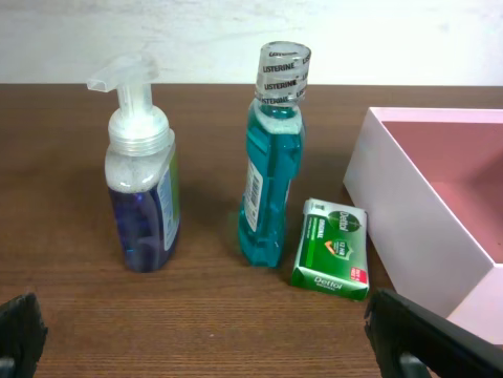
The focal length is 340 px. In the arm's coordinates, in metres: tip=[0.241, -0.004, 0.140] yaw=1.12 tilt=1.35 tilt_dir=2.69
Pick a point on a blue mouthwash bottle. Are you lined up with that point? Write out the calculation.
Blue mouthwash bottle: at (275, 138)
Where the gripper would land, going straight down: below the image
Error right in the image ≈ 0.044 m
Error up in the image ≈ 0.143 m
Image right, in the arm's axes = (cos(yaw), sin(yaw)) = (cos(1.12), sin(1.12)) = (0.436, 0.900)
Image up, in the arm's axes = (-sin(yaw), cos(yaw)) = (-0.900, 0.436)
Move = error right · image right + error up · image up = 0.044 · (0.436, 0.900) + 0.143 · (-0.900, 0.436) = (-0.110, 0.102) m
Target = tip + move = (0.241, -0.004) + (-0.110, 0.102) = (0.131, 0.098) m
Length of the move = √((-0.110)² + 0.102²) = 0.150 m
Lined up (within 0.02 m)? 0.150 ≥ 0.02, so no
